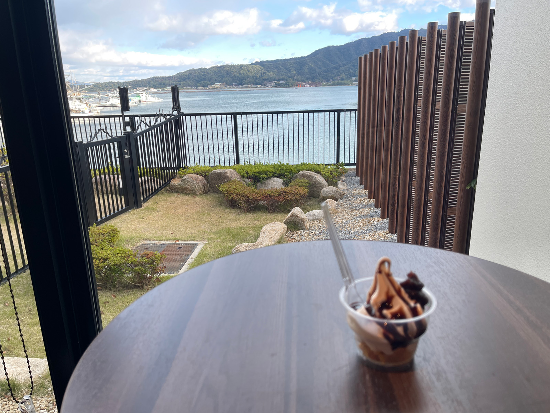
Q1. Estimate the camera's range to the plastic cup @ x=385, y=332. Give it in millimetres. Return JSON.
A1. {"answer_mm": 498}

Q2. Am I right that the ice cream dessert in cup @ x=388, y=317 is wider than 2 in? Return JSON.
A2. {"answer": true}

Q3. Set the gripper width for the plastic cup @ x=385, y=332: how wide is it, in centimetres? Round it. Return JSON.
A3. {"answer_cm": 9}

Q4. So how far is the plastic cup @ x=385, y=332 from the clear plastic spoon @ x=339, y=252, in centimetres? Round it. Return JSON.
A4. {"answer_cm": 9}

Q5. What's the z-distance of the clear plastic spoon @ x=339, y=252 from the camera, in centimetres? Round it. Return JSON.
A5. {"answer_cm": 52}

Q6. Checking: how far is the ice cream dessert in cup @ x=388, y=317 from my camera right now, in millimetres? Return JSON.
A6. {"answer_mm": 500}

